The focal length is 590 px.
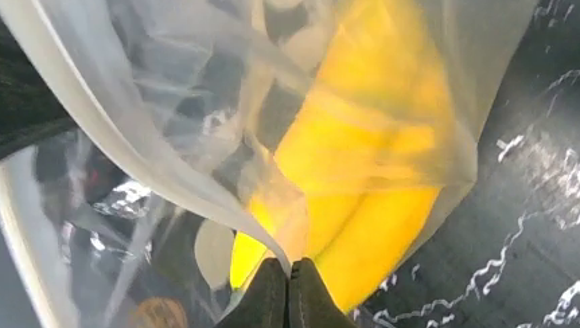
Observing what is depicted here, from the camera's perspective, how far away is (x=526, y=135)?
281 millimetres

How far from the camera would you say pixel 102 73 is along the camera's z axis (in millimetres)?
121

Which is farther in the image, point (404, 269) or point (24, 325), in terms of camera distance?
point (24, 325)

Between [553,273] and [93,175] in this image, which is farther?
[93,175]

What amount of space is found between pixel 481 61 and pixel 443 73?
0.018m

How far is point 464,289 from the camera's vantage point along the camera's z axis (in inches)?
12.43

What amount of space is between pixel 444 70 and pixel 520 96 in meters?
0.038

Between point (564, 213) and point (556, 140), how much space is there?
36mm

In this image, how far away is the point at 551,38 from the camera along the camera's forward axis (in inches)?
10.45

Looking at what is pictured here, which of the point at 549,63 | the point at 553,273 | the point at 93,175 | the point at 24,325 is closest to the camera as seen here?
the point at 549,63

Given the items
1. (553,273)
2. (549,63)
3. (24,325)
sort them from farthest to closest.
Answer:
(24,325), (553,273), (549,63)

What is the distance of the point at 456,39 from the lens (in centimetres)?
28.5

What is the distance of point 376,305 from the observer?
34.6 centimetres

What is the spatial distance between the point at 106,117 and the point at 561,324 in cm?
26.4

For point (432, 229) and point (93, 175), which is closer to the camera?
point (432, 229)

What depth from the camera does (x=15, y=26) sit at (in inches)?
4.14

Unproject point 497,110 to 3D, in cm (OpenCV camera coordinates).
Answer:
(10.1, -2.6, 28.4)

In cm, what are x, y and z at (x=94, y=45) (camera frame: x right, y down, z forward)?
(-4.0, -2.4, 12.1)

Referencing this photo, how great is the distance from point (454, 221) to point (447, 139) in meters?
0.048

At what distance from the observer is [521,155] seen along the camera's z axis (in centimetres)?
28.4

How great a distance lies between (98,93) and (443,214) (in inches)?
9.07

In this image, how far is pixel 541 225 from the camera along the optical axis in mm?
288

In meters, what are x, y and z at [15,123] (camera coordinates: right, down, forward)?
(-0.055, -0.008, 0.118)
